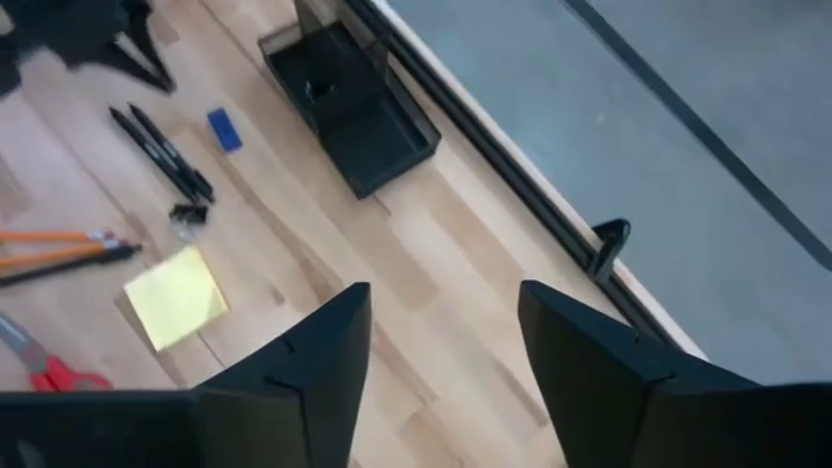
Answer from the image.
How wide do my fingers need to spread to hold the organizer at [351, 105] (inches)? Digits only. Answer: 4.1
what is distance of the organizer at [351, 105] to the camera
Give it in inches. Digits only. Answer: 18.7
